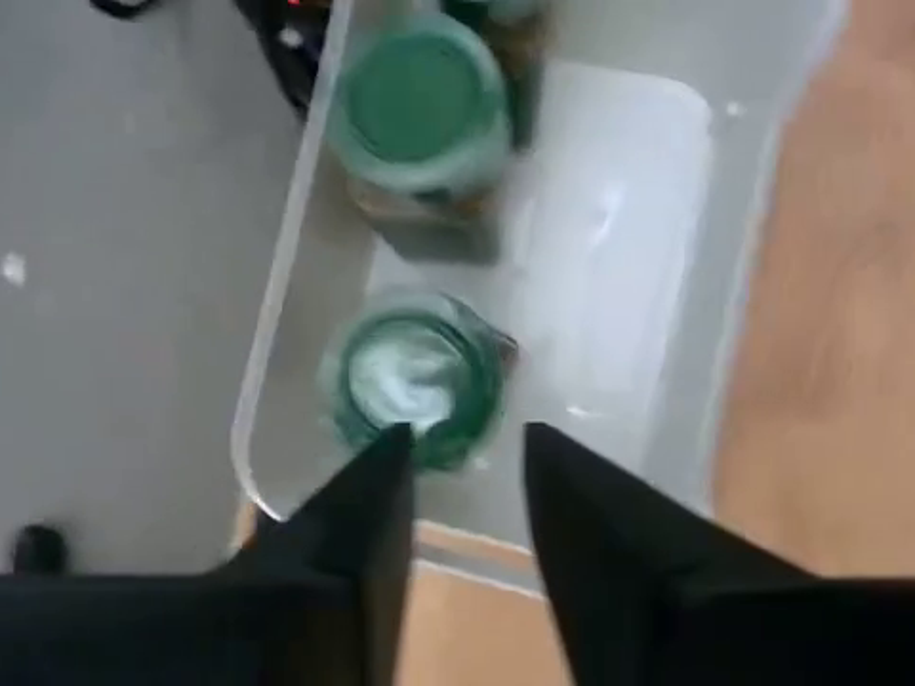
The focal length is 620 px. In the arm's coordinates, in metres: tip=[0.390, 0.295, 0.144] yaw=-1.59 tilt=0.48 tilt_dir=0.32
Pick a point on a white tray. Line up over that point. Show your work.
White tray: pixel (614, 284)
Where the gripper would land: (482, 449)
Gap right in the image ≈ 0.045 m
Gap up in the image ≈ 0.058 m
Image right, in the arm's axes = (cos(yaw), sin(yaw)) = (cos(-1.59), sin(-1.59)) = (-0.019, -1.000)
Image up, in the arm's axes = (-sin(yaw), cos(yaw)) = (1.000, -0.019)
Move = gap right × image right + gap up × image up = 0.045 × (-0.019, -1.000) + 0.058 × (1.000, -0.019) = (0.057, -0.046) m
Target = tip + move = (0.390, 0.295) + (0.057, -0.046) = (0.447, 0.249) m
Distance to move = √(0.057² + (-0.046)²) = 0.073 m
Already lined up (within 0.02 m)? 0.073 ≥ 0.02, so no
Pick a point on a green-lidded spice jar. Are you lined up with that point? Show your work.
Green-lidded spice jar: pixel (420, 124)
Where the gripper would land: (482, 449)
Gap right in the image ≈ -0.013 m
Gap up in the image ≈ 0.075 m
Image right, in the arm's axes = (cos(yaw), sin(yaw)) = (cos(-1.59), sin(-1.59)) = (-0.019, -1.000)
Image up, in the arm's axes = (-sin(yaw), cos(yaw)) = (1.000, -0.019)
Move = gap right × image right + gap up × image up = -0.013 × (-0.019, -1.000) + 0.075 × (1.000, -0.019) = (0.075, 0.012) m
Target = tip + move = (0.390, 0.295) + (0.075, 0.012) = (0.465, 0.307) m
Distance to move = √(0.075² + 0.012²) = 0.076 m
Lined up (within 0.02 m)? 0.076 ≥ 0.02, so no
